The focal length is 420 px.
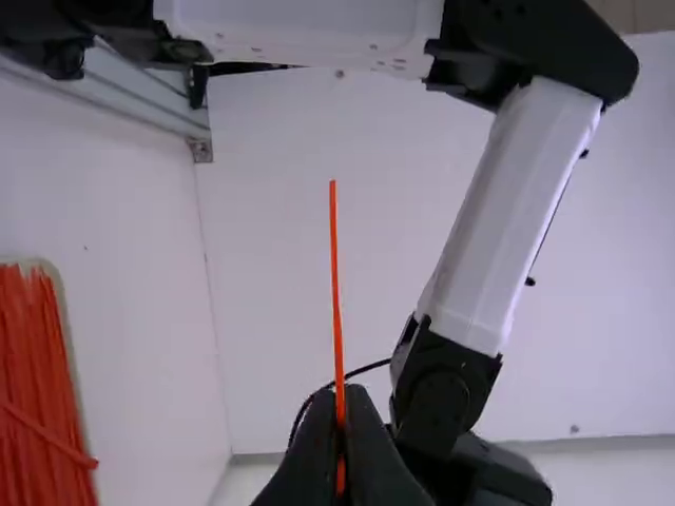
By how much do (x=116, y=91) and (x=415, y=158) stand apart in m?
0.500

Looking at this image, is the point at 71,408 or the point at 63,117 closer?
the point at 71,408

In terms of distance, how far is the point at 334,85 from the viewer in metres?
0.767

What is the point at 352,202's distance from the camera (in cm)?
79.1

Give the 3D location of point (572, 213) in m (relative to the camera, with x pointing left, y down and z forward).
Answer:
(-0.440, -0.084, 0.775)

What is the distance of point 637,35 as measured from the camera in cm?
73.5

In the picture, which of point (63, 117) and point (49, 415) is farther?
point (63, 117)

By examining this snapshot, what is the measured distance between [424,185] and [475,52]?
525 millimetres

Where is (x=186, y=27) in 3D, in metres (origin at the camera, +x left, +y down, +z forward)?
(0.102, -0.154, 0.274)

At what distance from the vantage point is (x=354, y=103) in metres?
0.769

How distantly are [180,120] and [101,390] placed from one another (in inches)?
16.49

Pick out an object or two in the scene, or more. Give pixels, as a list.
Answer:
- strap [333, 285]

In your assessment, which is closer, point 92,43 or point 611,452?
point 92,43

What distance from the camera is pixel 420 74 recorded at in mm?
309

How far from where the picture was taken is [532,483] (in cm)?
27.4

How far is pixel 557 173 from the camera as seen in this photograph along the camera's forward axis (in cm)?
25.8

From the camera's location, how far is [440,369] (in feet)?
0.854

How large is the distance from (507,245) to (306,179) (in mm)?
572
